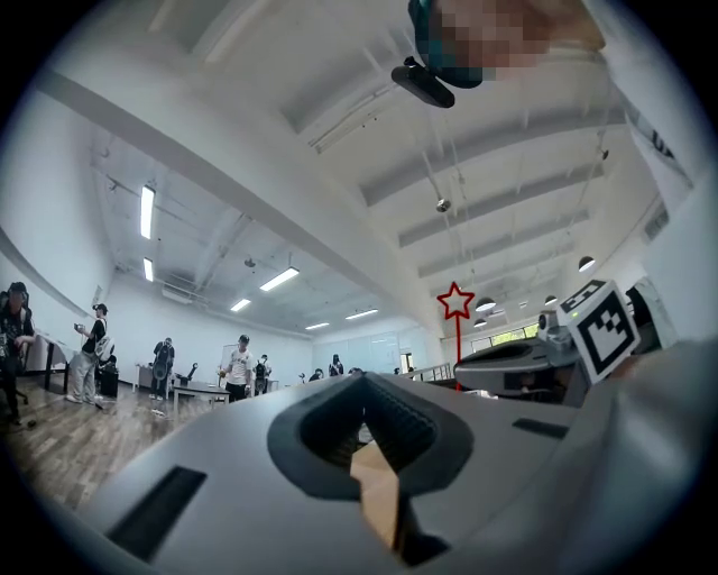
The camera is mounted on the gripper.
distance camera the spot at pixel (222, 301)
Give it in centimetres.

~485.3 cm

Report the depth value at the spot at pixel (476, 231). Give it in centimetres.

~351.4 cm

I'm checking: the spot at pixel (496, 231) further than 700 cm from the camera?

no

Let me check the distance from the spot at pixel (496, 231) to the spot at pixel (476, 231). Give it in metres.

~0.648 m

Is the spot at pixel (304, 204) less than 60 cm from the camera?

no

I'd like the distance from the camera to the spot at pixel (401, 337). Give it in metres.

~5.696 m

